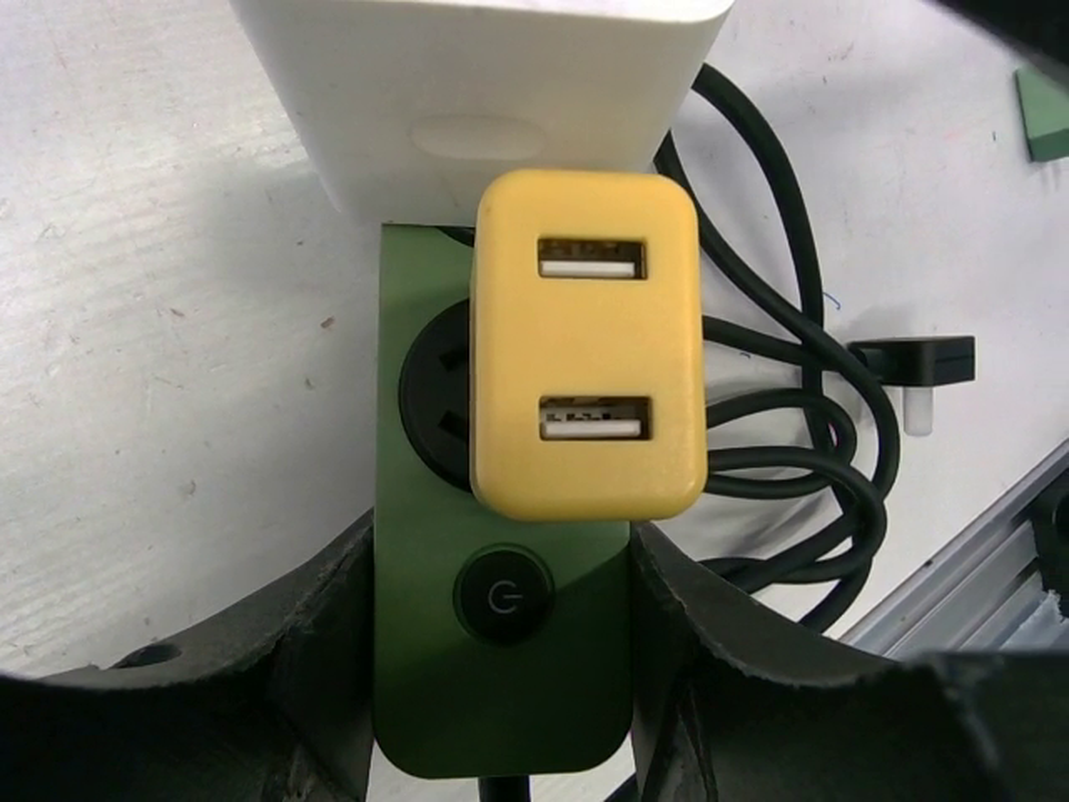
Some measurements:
the yellow plug real-world length (m): 0.04
range to the white adapter (m): 0.07
distance from camera to the yellow plug (m): 0.07
